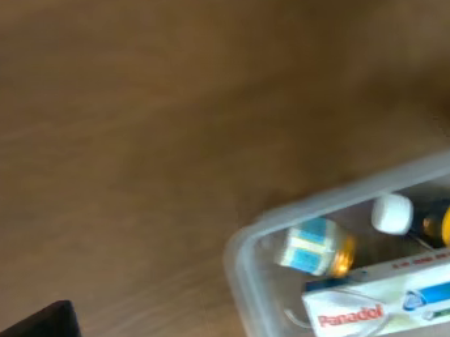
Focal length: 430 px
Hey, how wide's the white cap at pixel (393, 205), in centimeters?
~2.8 cm.
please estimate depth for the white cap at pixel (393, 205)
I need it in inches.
~12.8 in.
